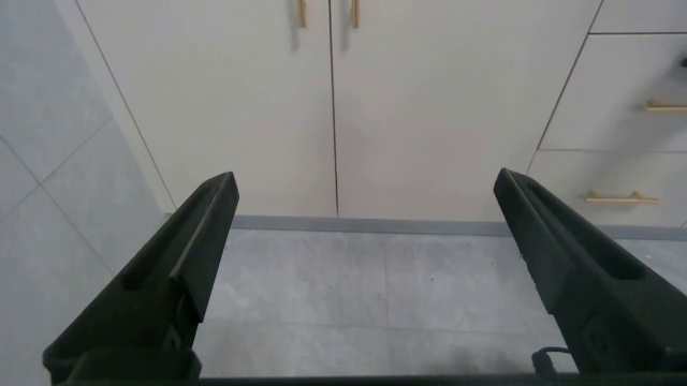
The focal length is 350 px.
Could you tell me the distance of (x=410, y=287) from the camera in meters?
0.886

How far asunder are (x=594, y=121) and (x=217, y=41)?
2.375 ft

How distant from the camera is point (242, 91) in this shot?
2.159ft

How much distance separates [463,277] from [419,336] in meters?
0.205

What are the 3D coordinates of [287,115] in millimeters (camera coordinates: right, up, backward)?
(-112, 163, -693)

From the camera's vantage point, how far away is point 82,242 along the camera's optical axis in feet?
2.068

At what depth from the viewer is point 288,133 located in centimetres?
72.4

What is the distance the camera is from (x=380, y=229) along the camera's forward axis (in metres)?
1.014

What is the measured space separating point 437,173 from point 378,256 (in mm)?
302

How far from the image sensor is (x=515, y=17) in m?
0.550

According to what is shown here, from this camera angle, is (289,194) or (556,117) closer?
(556,117)

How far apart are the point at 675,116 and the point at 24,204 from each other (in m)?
1.154

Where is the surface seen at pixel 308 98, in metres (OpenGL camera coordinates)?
(-0.067, 0.189, -0.665)

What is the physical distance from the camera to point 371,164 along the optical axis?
30.55 inches

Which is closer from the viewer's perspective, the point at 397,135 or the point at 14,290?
the point at 14,290

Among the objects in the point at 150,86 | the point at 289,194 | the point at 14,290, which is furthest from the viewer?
the point at 289,194

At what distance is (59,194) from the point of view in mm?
579

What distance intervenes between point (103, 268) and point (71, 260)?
85mm

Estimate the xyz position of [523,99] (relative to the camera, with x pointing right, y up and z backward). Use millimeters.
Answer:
(335, 184, -648)

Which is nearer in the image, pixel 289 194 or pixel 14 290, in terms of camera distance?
pixel 14 290

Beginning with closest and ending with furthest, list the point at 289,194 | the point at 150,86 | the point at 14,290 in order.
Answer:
1. the point at 14,290
2. the point at 150,86
3. the point at 289,194

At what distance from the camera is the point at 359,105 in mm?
672

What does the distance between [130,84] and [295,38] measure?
33.4 centimetres
